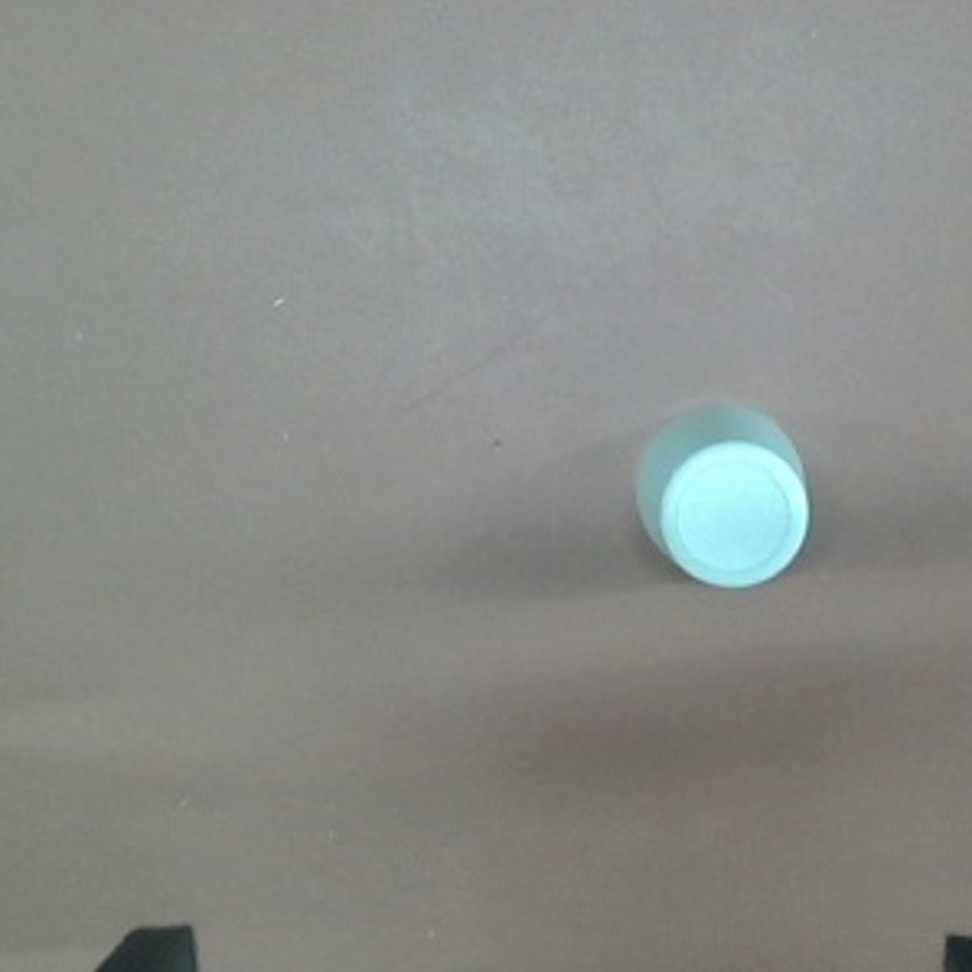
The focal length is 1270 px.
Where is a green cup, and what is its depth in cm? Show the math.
Position in the image: (722, 507)
Edges: (645, 524), (803, 471)
Size in pixels = sqrt((803 - 645)^2 + (524 - 471)^2) = 167 px
Real size ≈ 6.4 cm
Distance from the camera = focal length * real size / size in pixels = 1270 * 6.4 / 167 = 48.7 cm
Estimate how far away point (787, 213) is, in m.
0.545
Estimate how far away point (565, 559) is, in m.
0.563
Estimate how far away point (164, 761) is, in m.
0.570
